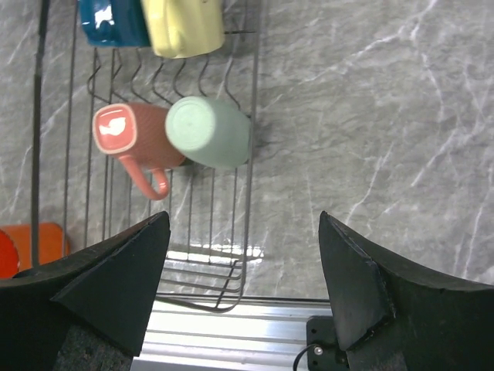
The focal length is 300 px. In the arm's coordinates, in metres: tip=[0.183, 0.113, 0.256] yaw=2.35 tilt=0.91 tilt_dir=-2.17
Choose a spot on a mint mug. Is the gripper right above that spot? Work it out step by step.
Mint mug: at (210, 131)
Spot straight below the gripper: (297, 199)
Error right in the picture ≈ -0.065 m
Error up in the picture ≈ 0.066 m
Picture right, in the arm's axes = (cos(yaw), sin(yaw)) = (cos(2.35), sin(2.35)) = (-0.703, 0.711)
Picture up, in the arm's axes = (-sin(yaw), cos(yaw)) = (-0.711, -0.703)
Move = error right × picture right + error up × picture up = -0.065 × (-0.703, 0.711) + 0.066 × (-0.711, -0.703) = (-0.001, -0.093) m
New position = tip + move = (0.183, 0.113) + (-0.001, -0.093) = (0.182, 0.020) m
Distance to move = √((-0.001)² + (-0.093)²) = 0.093 m
Lined up (within 0.02 m)? 0.093 ≥ 0.02, so no
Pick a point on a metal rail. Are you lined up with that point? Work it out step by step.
Metal rail: at (231, 332)
Spot straight below the gripper: (297, 199)
Error right in the picture ≈ -0.087 m
Error up in the picture ≈ -0.182 m
Picture right, in the arm's axes = (cos(yaw), sin(yaw)) = (cos(2.35), sin(2.35)) = (-0.703, 0.711)
Picture up, in the arm's axes = (-sin(yaw), cos(yaw)) = (-0.711, -0.703)
Move = error right × picture right + error up × picture up = -0.087 × (-0.703, 0.711) + (-0.182) × (-0.711, -0.703) = (0.191, 0.066) m
New position = tip + move = (0.183, 0.113) + (0.191, 0.066) = (0.374, 0.179) m
Distance to move = √(0.191² + 0.066²) = 0.202 m
Lined up (within 0.02 m)? 0.202 ≥ 0.02, so no
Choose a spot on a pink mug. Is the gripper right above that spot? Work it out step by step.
Pink mug: at (127, 131)
Spot straight below the gripper: (297, 199)
Error right in the picture ≈ -0.153 m
Error up in the picture ≈ 0.070 m
Picture right, in the arm's axes = (cos(yaw), sin(yaw)) = (cos(2.35), sin(2.35)) = (-0.703, 0.711)
Picture up, in the arm's axes = (-sin(yaw), cos(yaw)) = (-0.711, -0.703)
Move = error right × picture right + error up × picture up = -0.153 × (-0.703, 0.711) + 0.070 × (-0.711, -0.703) = (0.058, -0.158) m
New position = tip + move = (0.183, 0.113) + (0.058, -0.158) = (0.241, -0.045) m
Distance to move = √(0.058² + (-0.158)²) = 0.168 m
Lined up (within 0.02 m)? 0.168 ≥ 0.02, so no
